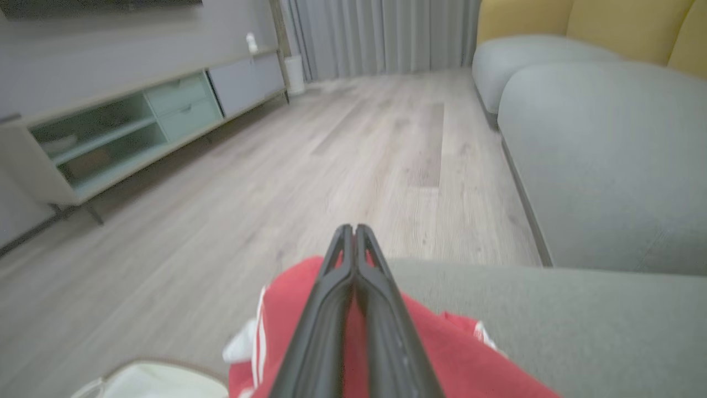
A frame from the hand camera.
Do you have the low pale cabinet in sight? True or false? true
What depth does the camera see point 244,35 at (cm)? Depth: 244 centimeters.
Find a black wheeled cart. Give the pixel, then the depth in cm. I don't see any black wheeled cart in this image.
